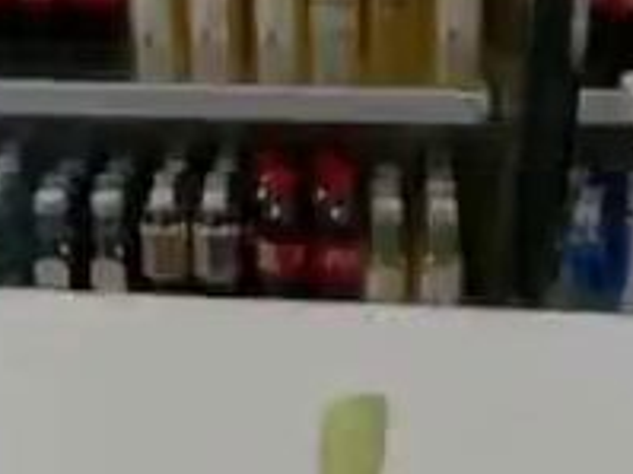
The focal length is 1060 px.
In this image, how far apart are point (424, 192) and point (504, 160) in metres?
0.197

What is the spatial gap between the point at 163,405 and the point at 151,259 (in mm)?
867

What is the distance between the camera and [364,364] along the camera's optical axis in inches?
20.76

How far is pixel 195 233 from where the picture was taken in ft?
4.357

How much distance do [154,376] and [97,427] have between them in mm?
50

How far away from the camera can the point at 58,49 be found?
1304 millimetres

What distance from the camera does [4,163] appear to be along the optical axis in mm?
1404

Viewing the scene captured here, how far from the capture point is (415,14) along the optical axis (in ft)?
4.100

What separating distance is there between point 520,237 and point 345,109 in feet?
0.831

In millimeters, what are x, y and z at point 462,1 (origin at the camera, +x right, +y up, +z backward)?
(168, 268, -1236)

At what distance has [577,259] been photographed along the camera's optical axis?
4.309ft

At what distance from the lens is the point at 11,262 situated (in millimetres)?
1387

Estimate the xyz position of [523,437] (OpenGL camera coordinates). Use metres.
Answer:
(0.093, -0.091, -0.471)

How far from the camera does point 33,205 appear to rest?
1379 mm

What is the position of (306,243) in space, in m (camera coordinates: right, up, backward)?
(-0.012, -0.010, -1.329)

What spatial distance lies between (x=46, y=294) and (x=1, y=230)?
2.692 ft

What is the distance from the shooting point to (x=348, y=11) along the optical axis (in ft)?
4.077
